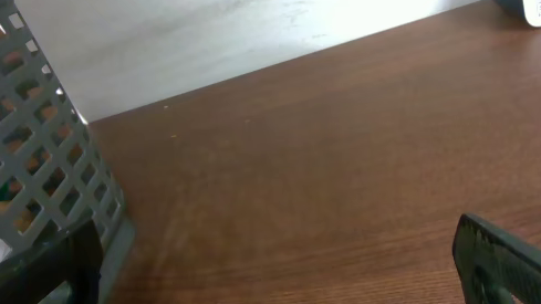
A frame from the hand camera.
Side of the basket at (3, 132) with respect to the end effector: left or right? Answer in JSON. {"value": "left"}
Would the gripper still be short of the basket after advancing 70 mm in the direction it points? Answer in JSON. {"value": true}
